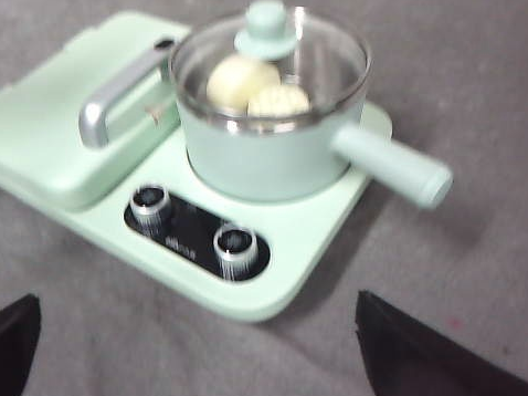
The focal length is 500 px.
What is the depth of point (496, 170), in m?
0.479
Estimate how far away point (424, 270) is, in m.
0.419
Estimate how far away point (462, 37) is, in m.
0.620
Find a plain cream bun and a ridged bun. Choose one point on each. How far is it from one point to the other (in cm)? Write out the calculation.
Plain cream bun: at (241, 81), depth: about 41.3 cm
Ridged bun: at (281, 101), depth: about 39.6 cm
Offset across the image: about 3.6 cm
Depth offset = 41.3 - 39.6 = 1.7 cm
Total distance = sqrt(offset across the image^2 + depth offset^2) = sqrt(3.6^2 + 1.7^2) = 4.0 cm
